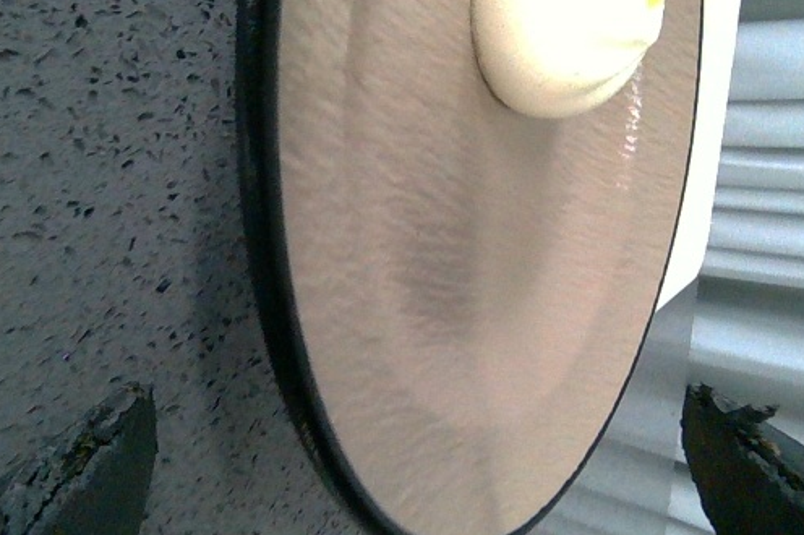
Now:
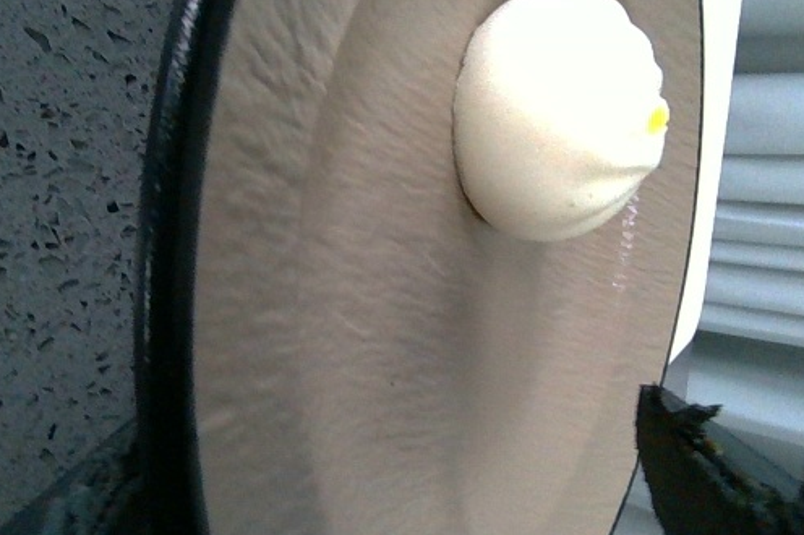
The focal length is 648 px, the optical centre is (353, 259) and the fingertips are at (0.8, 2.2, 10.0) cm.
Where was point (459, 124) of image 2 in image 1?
[476, 4]
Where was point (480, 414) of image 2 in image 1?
[494, 281]
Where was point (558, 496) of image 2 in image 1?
[565, 369]
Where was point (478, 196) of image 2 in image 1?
[493, 75]
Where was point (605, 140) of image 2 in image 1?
[606, 14]
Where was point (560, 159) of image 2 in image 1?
[564, 30]
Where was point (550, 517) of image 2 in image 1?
[557, 386]
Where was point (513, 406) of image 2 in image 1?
[523, 281]
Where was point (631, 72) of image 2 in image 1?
out of view
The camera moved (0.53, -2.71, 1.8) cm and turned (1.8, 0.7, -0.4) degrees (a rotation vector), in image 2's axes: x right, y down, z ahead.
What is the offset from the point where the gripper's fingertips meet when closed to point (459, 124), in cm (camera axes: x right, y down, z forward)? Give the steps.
Match in image 1: (476, 4)
Lens distortion: small
With the camera's turn undone = (476, 4) rotated by (-1.8, -0.7, 0.4) degrees = (468, 29)
Shift in y = 29 - 124 = -95 px
Pixels from centre = 29 - 259 = -230 px
Depth = (focal length * move down - pixels from centre * move ahead) / shift = (648 * (-2.71) - (-230) * 1.8) / (-95) = (-1756.08 - (-414)) / (-95) = -1342.08 / (-95) = 14.1 cm
Right of the camera = (x - centre x) * depth / focal length = (459 - 353) * 14.1 / 648 = 2.3 cm
Down from the camera = (y - centre y) * depth / focal length = (124 - 259) * 14.1 / 648 = -2.9 cm
From the fingertips = (right, down, depth) - fingertips = (2.3, -2.9, 14.1) - (0.8, 2.2, 10.0) = (1.5, -5.1, 4.1) cm
If I closed now, would that point be between the fingertips? no
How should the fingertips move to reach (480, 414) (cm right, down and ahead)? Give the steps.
Match in image 1: (494, 281)
Lens distortion: small
With the camera's turn undone = (494, 281) rotated by (-1.8, -0.7, 0.4) degrees = (486, 302)
Shift in y = 302 - 414 = -112 px
Pixels from centre = 302 - 259 = 43 px
Depth = (focal length * move down - pixels from centre * move ahead) / shift = (648 * (-2.71) - 43 * 1.8) / (-112) = (-1756.08 - 77.4) / (-112) = -1833.48 / (-112) = 16.4 cm
Right of the camera = (x - centre x) * depth / focal length = (480 - 353) * 16.4 / 648 = 3.2 cm
Down from the camera = (y - centre y) * depth / focal length = (414 - 259) * 16.4 / 648 = 3.9 cm
From the fingertips = (right, down, depth) - fingertips = (3.2, 3.9, 16.4) - (0.8, 2.2, 10.0) = (2.4, 1.7, 6.4) cm
If I closed now, would that point be between the fingertips? no
